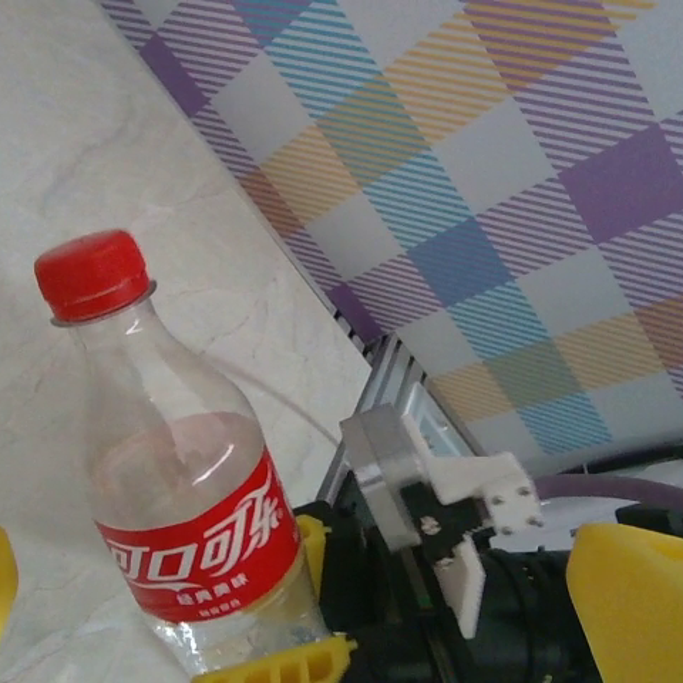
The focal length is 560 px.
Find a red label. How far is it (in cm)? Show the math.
Position in the image: (198, 569)
Endpoints: (129, 584), (291, 513)
Apparent size = sqrt((291 - 129)^2 + (584 - 513)^2) = 177 px
Actual size ≈ 5.8 cm
Distance from the camera = focal length * actual size / apparent size = 560 * 5.8 / 177 = 18.4 cm
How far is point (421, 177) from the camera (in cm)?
58.4
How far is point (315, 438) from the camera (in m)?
0.543
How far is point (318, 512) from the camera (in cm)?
25.8
